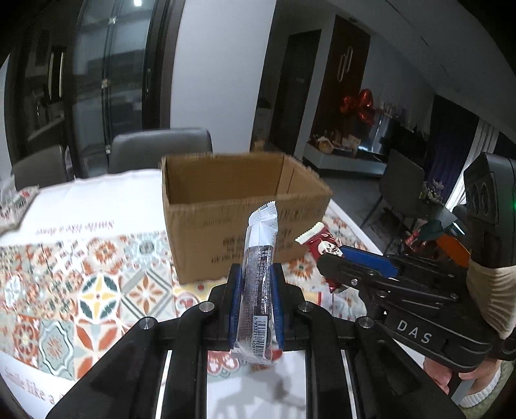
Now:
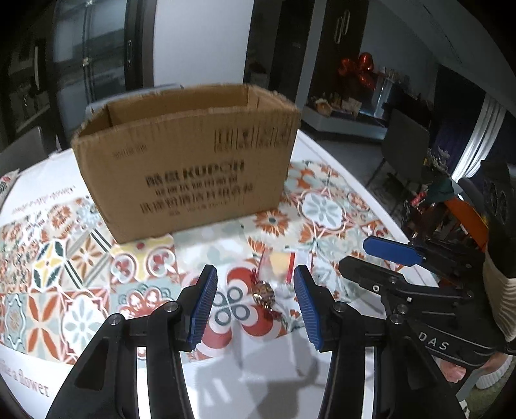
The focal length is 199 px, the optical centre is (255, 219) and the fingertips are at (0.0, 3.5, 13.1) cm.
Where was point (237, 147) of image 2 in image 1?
[290, 221]
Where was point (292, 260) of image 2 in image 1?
[319, 298]
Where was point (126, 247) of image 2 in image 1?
[187, 287]
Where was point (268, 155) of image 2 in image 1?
[307, 224]
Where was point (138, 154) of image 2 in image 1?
[223, 224]
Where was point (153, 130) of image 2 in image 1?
[239, 209]
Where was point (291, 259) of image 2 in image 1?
[319, 297]
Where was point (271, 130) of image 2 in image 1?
[312, 208]
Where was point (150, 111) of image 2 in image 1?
[205, 171]
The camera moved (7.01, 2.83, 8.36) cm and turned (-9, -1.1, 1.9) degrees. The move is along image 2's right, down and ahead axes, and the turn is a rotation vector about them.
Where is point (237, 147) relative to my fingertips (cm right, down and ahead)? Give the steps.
Match in image 1: (290, 221)
Lens distortion: small
Corrected for the turn = (290, 221) rotated by (9, 1.1, -1.9) degrees = (294, 188)
Parallax in x = 294 − 237 = 57 px
Pixels from centre = 294 − 255 = 39 px
Depth = (focal length × move right − pixels from centre × move ahead) / parallax = (199 × 7.01 − 39 × 8.36) / 57 = (1394.99 − 326.04) / 57 = 1068.95 / 57 = 18.8 cm
Right of the camera ≈ -1.7 cm
Down from the camera ≈ -7.1 cm
Offset = (right, down, depth) − fingertips = (-1.7, -7.1, 18.8) − (0.0, 3.5, 13.1) = (-1.7, -10.6, 5.7) cm
Between the fingers? no
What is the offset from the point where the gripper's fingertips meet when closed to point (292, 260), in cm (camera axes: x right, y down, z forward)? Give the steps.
Match in image 1: (319, 298)
Lens distortion: too large to triangulate
Depth ≈ 21.8 cm
Right of the camera ≈ 4.1 cm
Down from the camera ≈ 4.7 cm
Offset = (right, down, depth) − fingertips = (4.1, 4.7, 21.8) − (0.0, 3.5, 13.1) = (4.1, 1.2, 8.7) cm
Between the fingers? no
